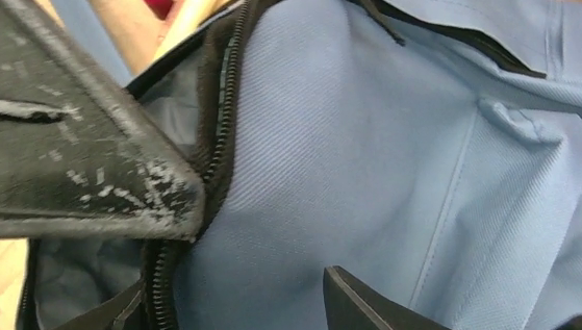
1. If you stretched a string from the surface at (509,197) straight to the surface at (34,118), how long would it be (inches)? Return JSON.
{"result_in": 7.7}
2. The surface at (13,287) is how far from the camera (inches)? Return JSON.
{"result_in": 13.1}
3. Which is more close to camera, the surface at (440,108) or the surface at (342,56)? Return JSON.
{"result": "surface at (342,56)"}
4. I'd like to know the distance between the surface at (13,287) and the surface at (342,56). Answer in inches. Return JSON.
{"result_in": 12.7}
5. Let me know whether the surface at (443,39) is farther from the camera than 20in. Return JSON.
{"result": false}
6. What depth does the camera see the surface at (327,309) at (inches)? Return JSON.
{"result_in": 5.2}
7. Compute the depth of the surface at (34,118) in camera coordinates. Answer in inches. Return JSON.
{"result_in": 3.2}
